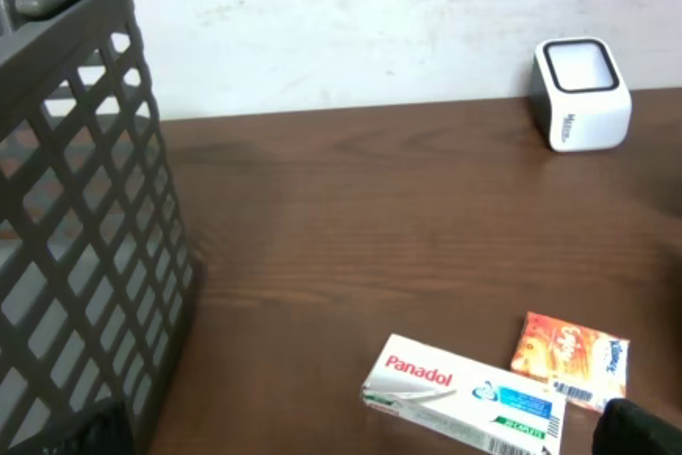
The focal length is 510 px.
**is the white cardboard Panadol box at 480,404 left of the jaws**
No.

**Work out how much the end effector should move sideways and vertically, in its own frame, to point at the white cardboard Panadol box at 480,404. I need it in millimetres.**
78 right / 166 down

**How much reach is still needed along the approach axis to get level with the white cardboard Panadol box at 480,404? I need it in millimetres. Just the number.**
181

